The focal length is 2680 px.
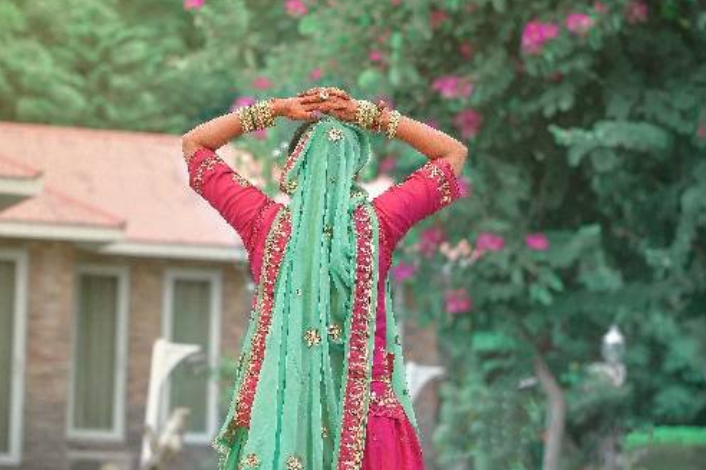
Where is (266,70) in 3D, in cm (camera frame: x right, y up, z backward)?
(-31, 58, -944)

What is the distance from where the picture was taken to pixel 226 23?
9335 millimetres

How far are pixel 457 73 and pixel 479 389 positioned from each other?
1.14m

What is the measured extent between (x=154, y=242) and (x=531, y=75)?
1489 millimetres

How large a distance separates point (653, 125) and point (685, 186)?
260 millimetres

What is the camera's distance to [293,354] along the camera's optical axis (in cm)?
474

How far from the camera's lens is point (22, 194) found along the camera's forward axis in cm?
923

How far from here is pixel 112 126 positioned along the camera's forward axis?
9.18 m

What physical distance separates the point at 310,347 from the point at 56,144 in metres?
4.53

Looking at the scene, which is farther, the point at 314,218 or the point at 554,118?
the point at 554,118

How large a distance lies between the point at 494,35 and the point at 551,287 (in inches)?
36.9

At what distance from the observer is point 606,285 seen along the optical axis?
9.62 metres

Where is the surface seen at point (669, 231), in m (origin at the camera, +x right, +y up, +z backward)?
(1.13, 0.01, -9.59)

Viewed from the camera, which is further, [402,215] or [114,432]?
[114,432]

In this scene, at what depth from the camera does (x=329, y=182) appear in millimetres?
4865

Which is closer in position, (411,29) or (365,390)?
(365,390)

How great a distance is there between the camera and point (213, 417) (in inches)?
368

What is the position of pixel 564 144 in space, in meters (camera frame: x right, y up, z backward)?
(0.76, 0.33, -9.65)

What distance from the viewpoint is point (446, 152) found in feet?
16.7

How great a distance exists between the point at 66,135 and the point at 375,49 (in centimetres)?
120

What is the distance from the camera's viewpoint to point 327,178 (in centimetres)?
487
